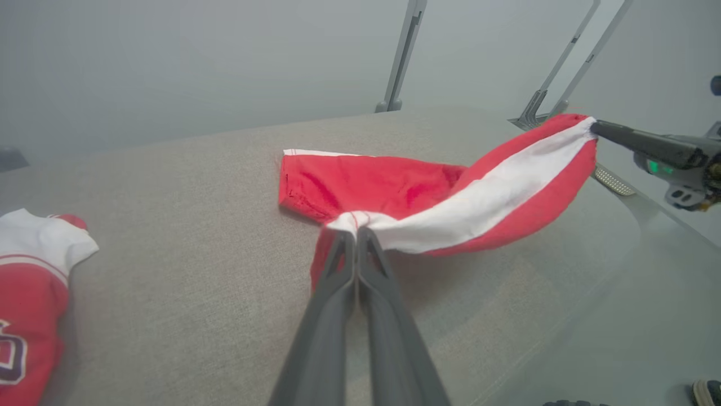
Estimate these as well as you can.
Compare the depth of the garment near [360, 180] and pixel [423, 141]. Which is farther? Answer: pixel [423, 141]
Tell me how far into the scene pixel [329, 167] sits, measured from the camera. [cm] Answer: 40.5 cm
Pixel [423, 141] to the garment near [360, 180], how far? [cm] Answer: 22.5 cm
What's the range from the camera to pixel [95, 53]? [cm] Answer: 48.3 cm
